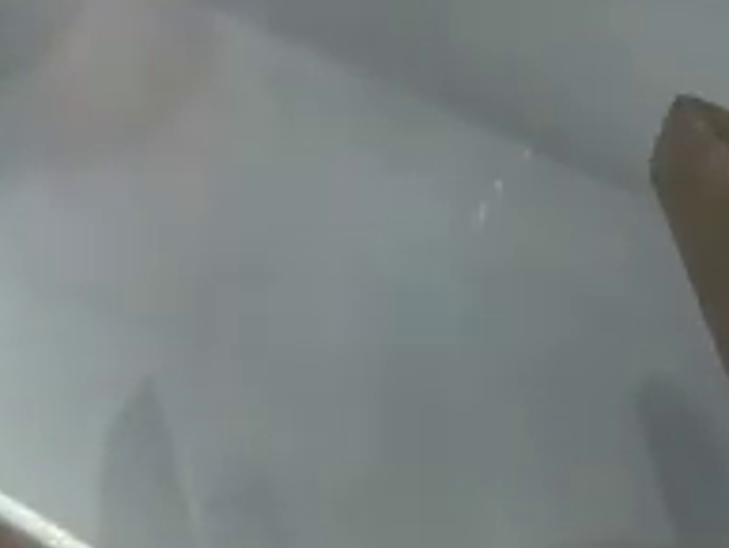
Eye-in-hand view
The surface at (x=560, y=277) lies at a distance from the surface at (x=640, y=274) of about 2cm.
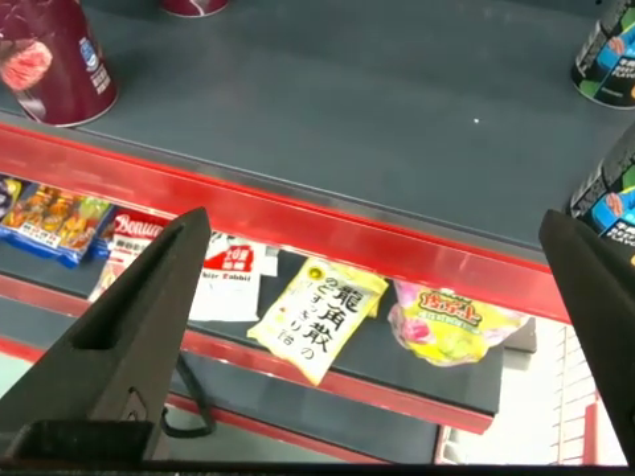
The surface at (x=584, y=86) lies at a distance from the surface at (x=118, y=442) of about 40cm.
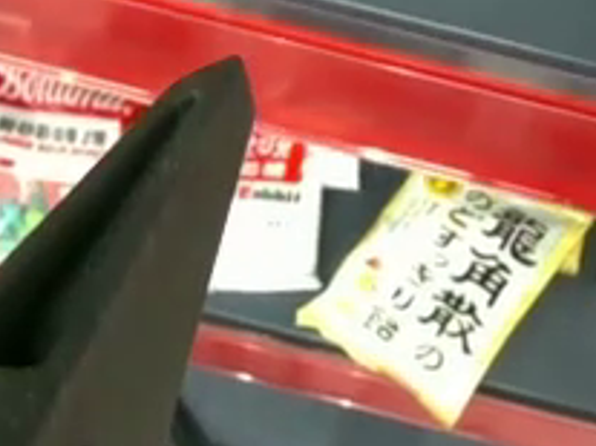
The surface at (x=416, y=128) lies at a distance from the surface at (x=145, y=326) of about 20cm.
